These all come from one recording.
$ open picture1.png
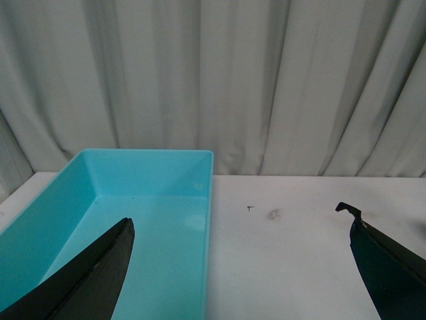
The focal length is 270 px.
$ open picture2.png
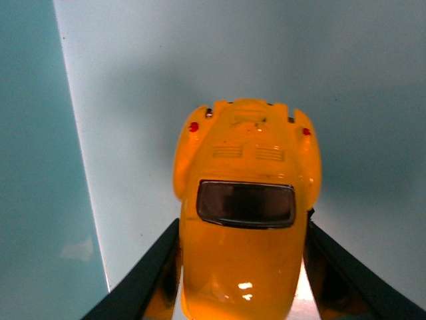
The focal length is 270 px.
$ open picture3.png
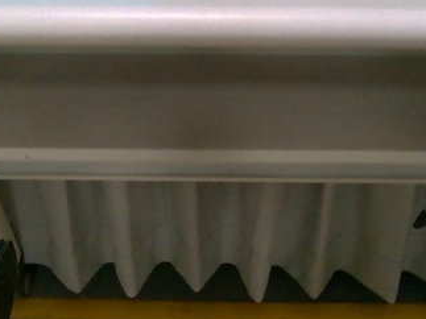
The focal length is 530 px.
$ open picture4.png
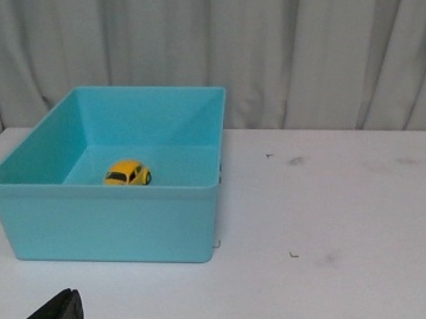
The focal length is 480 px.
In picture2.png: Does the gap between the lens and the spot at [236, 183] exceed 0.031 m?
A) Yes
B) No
A)
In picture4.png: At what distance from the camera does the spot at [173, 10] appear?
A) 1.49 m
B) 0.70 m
B)
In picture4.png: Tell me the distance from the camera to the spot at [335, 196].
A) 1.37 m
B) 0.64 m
B)
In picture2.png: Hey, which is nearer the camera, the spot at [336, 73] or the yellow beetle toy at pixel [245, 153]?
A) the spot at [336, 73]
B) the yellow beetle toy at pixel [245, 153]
B)
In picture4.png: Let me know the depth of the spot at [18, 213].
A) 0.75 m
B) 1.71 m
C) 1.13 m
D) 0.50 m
D)
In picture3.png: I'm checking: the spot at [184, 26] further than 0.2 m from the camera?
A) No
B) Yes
B)
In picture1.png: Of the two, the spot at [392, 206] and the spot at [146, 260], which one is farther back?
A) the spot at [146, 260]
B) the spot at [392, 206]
B)
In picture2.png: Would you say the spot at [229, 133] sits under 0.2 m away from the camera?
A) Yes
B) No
A)
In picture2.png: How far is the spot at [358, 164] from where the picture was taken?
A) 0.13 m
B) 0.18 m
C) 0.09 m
A)
